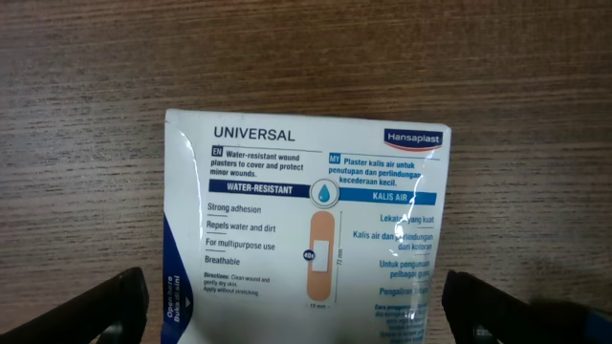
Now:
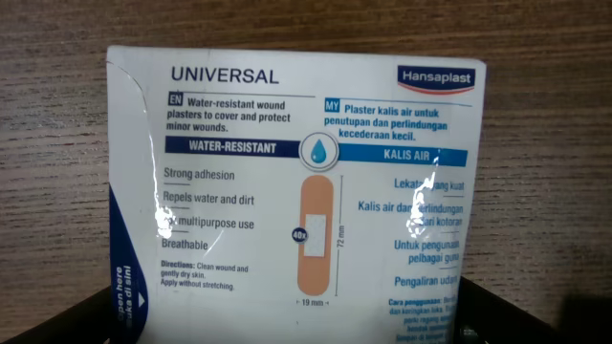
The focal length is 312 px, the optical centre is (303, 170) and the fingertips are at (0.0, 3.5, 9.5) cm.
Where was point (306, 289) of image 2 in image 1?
[313, 295]
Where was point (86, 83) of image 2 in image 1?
[130, 124]
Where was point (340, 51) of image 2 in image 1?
[341, 109]
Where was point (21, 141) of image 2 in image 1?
[76, 171]
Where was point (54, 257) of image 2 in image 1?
[102, 267]
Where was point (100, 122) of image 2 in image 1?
[141, 156]
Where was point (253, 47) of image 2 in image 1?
[274, 106]
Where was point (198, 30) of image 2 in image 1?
[223, 80]
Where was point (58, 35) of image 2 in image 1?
[108, 85]
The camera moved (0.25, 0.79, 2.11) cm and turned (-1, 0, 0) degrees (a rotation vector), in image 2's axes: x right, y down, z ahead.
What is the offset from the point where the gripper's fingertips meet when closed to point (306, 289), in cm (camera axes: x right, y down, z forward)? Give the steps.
In image 1: (313, 295)
Lens distortion: small
Corrected for the turn = (313, 295) rotated by (1, 0, 0) degrees = (313, 289)
Parallax in x = 313 - 306 = 7 px, too small to triangulate
Estimated depth: about 6.4 cm
Right of the camera = (x - centre x) * depth / focal length = (306 - 303) * 6.4 / 312 = 0.1 cm
Down from the camera = (y - centre y) * depth / focal length = (289 - 170) * 6.4 / 312 = 2.4 cm
From the fingertips = (right, down, depth) - fingertips = (0.1, 2.4, 6.4) - (0.0, 3.5, 9.5) = (0.1, -1.1, -3.1) cm
Between the fingers? no
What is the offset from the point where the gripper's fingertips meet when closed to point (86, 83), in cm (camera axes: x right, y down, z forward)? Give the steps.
In image 1: (130, 124)
Lens distortion: small
Corrected for the turn = (130, 124) rotated by (1, 0, 0) degrees = (130, 118)
Parallax in x = 130 - 86 = 44 px
Pixels from centre = 130 - 303 = -173 px
Depth = (focal length * move right - pixels from centre * move ahead) / parallax = (312 * 0.25 - (-173) * 2.11) / 44 = (78 - (-365.03)) / 44 = 443.03 / 44 = 10.1 cm
Right of the camera = (x - centre x) * depth / focal length = (86 - 303) * 10.1 / 312 = -7.0 cm
Down from the camera = (y - centre y) * depth / focal length = (83 - 170) * 10.1 / 312 = -2.8 cm
From the fingertips = (right, down, depth) - fingertips = (-7.0, -2.8, 10.1) - (0.0, 3.5, 9.5) = (-7.0, -6.3, 0.6) cm
Between the fingers? no
